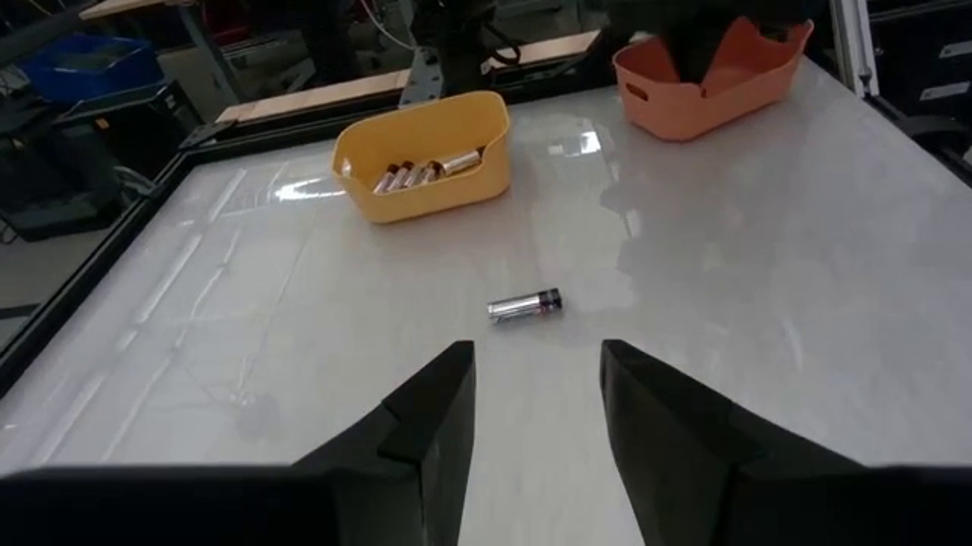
> To line the hand up with the yellow tray near (441, 129), how far left or right, and how far up or down, in mm? Roughly is fine. Say it as you would aloud.
Left fifty-seven millimetres, up twenty-eight millimetres.
> How far ahead, along the approach direction, is the battery near (535, 304) from the gripper fingers, in mm? Roughly is fine. Say it as you would aloud.
One hundred ninety-eight millimetres.
> which direction should the robot hand go, and how much, to face the orange tray near (676, 108) straight on
Measure in mm. Roughly is fine. Say it as you would aloud.
Right one hundred forty-four millimetres, up forty-nine millimetres.
> How far away along the pointing direction is the yellow tray near (441, 129) from the gripper fingertips, in mm? Roughly is fine. Say it as you would aloud.
Three hundred eighty-eight millimetres.
> does the gripper's pointing line pass within 30 millimetres of the battery near (535, 304)
Yes or no?
No.
